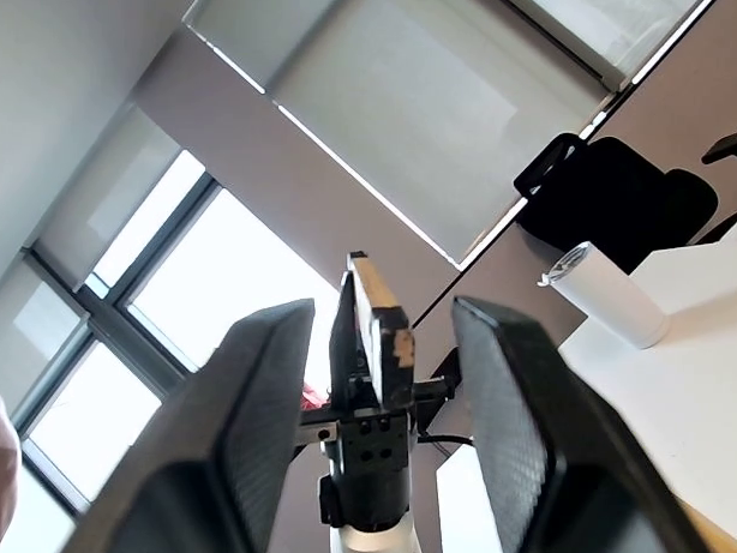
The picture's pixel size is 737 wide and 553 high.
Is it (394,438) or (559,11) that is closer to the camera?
(394,438)

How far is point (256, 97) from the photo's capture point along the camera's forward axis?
182.7 cm

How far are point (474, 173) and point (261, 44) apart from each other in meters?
1.23

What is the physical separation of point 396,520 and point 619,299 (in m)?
0.49

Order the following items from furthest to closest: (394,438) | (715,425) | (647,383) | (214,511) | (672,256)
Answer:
1. (672,256)
2. (647,383)
3. (715,425)
4. (394,438)
5. (214,511)

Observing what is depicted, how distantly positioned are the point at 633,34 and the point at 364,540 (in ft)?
7.35

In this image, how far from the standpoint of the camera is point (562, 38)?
66.25 inches

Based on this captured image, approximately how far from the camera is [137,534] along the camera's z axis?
47mm

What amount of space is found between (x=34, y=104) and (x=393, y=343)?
2.16 meters

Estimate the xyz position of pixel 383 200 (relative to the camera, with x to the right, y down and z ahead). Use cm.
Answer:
(7.4, -36.4, 177.4)

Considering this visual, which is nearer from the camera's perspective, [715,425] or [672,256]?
[715,425]

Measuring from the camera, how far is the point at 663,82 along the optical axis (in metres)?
1.51

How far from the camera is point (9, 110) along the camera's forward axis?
148.9 centimetres

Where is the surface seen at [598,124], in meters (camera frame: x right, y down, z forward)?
(0.993, -0.657, 1.594)

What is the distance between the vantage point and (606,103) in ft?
5.41

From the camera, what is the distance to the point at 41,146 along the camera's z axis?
1.69 metres

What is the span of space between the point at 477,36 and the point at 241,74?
44.59 inches

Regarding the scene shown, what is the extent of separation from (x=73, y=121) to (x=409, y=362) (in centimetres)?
227.9

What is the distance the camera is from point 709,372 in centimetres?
41.3

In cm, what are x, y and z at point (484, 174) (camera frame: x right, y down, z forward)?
(54.6, -47.9, 173.3)

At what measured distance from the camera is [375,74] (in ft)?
5.91

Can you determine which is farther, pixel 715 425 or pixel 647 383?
pixel 647 383

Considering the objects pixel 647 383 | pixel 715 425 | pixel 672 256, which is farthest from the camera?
pixel 672 256
